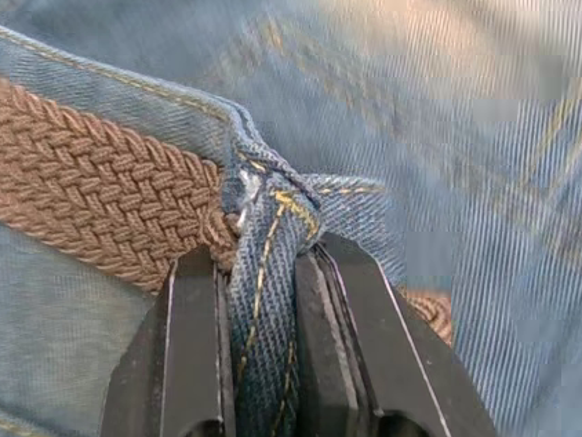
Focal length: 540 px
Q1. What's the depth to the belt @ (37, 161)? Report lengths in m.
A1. 0.104 m.

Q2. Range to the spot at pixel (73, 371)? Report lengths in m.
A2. 0.101 m.

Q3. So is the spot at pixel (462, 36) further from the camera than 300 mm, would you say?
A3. No.

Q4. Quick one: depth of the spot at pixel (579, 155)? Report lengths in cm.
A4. 12.0 cm.

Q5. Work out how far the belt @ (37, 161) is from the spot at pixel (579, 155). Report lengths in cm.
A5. 11.3 cm.

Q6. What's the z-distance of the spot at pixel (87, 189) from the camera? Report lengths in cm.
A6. 10.2 cm.

